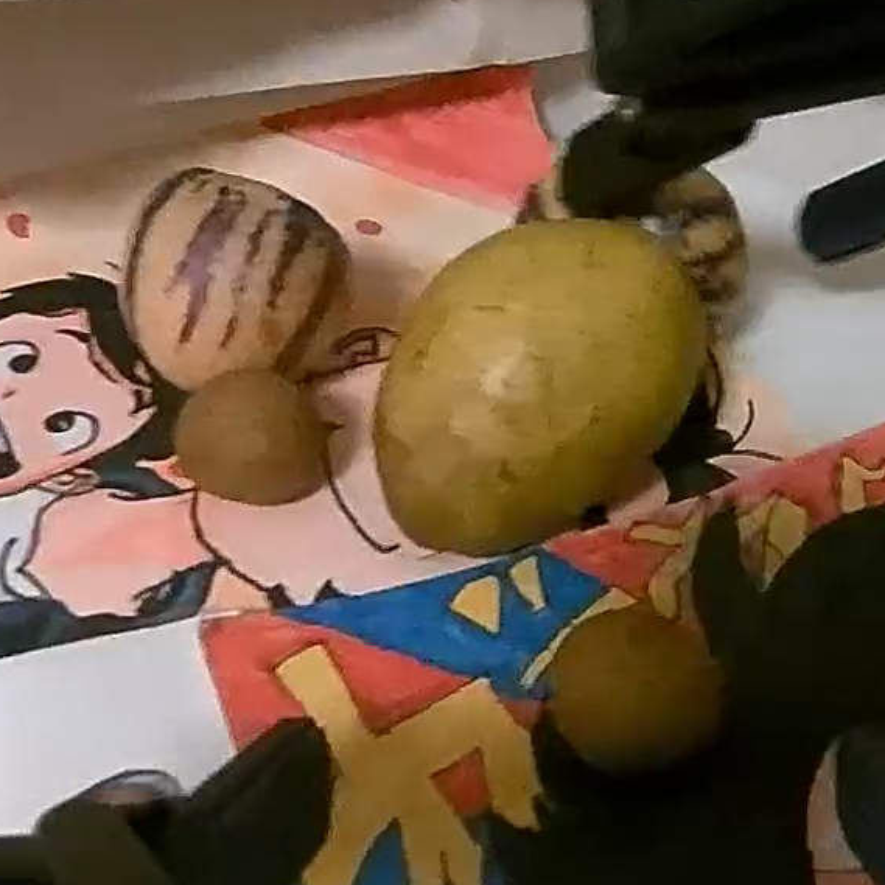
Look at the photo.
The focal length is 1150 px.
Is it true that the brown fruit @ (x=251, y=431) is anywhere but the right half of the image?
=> yes
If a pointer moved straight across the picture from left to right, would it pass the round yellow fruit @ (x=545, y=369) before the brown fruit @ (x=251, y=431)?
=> no
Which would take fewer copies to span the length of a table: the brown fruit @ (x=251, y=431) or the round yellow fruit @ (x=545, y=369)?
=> the round yellow fruit
